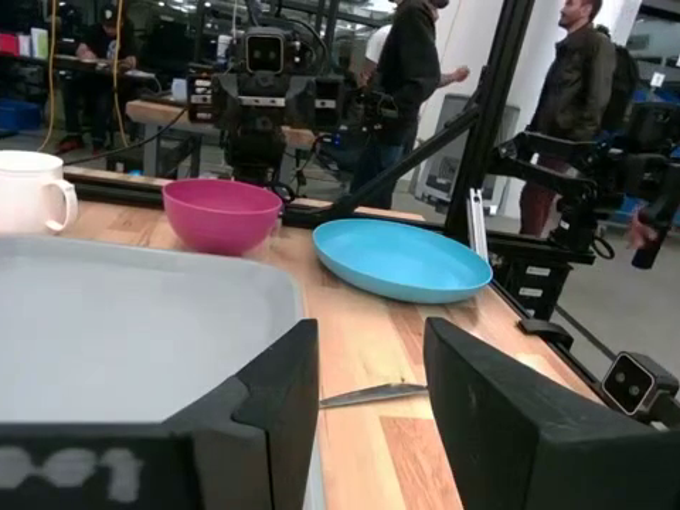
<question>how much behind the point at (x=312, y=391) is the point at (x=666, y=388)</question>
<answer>308 mm</answer>
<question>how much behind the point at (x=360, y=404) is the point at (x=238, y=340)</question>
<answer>58 mm</answer>
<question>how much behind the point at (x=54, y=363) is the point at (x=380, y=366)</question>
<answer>72 mm</answer>
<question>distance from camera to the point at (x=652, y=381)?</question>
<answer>396 mm</answer>
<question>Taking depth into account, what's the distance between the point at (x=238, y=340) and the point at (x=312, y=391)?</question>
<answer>343 mm</answer>
